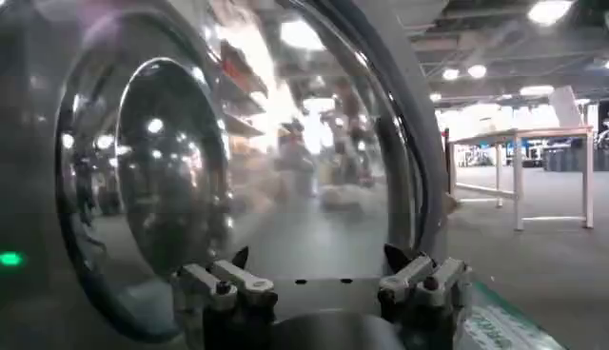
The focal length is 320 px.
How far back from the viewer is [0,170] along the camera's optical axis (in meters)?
0.285

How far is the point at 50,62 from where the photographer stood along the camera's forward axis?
1.033 feet

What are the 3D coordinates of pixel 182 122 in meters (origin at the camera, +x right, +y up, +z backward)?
(-0.253, 0.117, -0.644)

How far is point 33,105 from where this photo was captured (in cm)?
30.0

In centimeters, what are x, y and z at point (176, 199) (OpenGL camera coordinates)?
(-25.4, -4.0, -61.8)

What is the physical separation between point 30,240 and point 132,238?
0.124 m

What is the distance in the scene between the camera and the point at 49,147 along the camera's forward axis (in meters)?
0.312

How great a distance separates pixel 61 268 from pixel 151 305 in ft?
0.483

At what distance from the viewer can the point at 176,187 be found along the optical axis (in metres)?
0.620

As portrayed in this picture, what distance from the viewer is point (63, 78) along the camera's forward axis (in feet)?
1.074

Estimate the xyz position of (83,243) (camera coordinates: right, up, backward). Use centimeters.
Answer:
(-24.5, -7.1, -34.3)

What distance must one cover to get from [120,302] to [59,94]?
0.251 meters

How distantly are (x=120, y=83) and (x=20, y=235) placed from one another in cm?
22.3

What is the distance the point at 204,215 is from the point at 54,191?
1.316ft

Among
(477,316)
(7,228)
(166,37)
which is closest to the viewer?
(7,228)

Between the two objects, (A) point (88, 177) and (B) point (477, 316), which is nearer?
(A) point (88, 177)

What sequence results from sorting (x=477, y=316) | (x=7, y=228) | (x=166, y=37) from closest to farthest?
1. (x=7, y=228)
2. (x=166, y=37)
3. (x=477, y=316)

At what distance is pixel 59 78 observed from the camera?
1.061 feet

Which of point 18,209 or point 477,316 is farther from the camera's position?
point 477,316

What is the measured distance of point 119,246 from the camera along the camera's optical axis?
392 mm

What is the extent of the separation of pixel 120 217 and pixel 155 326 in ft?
0.551

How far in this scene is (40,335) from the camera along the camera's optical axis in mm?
305

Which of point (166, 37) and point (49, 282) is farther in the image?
point (166, 37)
